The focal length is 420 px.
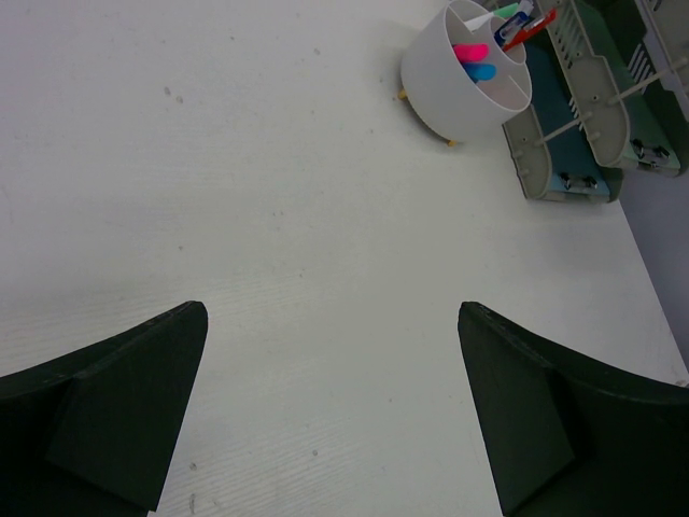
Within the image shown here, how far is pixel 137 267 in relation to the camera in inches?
11.63

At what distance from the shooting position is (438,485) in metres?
0.38

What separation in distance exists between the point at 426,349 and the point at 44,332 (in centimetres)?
31.5

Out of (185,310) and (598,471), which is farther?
(185,310)

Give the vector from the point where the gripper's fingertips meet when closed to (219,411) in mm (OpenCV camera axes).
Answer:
(-85, 88, 148)

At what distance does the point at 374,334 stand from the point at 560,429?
1.029 ft

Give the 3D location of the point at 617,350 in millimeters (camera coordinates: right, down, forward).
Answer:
(405, 129, 624)

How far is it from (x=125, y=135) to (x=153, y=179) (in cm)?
4.0

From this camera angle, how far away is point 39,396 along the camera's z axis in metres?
0.07

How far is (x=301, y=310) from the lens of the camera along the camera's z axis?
0.36 m

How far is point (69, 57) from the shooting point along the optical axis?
0.31 meters

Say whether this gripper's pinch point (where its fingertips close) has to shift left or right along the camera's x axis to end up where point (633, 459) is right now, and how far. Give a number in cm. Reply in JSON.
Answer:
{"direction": "right", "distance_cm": 4.7}

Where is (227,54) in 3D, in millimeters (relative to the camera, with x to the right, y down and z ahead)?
(-113, -197, 392)

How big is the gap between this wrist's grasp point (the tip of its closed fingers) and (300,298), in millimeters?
213

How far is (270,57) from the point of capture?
0.42 meters

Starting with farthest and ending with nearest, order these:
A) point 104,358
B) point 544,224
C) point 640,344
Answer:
point 640,344, point 544,224, point 104,358

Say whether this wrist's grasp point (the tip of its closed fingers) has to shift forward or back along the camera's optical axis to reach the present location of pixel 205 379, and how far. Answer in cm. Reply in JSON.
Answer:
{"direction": "forward", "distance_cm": 14.9}

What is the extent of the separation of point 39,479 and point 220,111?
349 millimetres

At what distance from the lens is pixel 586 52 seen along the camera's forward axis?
54.3 centimetres

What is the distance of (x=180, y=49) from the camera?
367mm

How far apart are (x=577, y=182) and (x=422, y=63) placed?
13.86 inches

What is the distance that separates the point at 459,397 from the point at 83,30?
0.46 m

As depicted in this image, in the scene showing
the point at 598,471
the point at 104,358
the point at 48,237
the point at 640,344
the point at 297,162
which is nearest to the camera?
the point at 598,471

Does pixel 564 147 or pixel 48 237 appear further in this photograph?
pixel 564 147

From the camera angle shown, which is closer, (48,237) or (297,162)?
(48,237)

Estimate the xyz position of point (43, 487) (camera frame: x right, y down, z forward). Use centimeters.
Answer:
(-5.3, 3.9, 7.3)

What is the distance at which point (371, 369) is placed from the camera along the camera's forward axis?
0.38 meters
